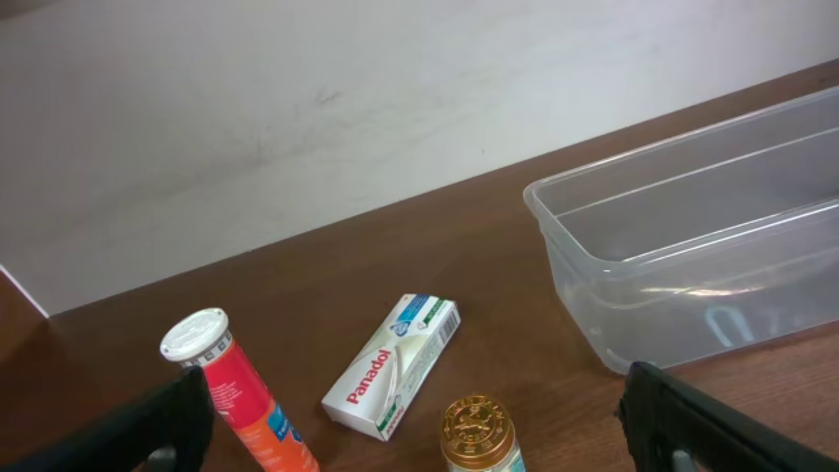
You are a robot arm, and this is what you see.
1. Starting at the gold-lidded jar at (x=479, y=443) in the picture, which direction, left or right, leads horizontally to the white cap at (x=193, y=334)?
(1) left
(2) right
1
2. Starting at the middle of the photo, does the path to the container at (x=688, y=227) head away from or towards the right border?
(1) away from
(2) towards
2
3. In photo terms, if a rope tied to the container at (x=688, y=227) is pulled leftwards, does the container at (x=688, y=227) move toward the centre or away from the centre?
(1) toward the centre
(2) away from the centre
1
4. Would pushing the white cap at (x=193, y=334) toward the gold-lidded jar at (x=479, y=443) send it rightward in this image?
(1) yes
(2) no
1
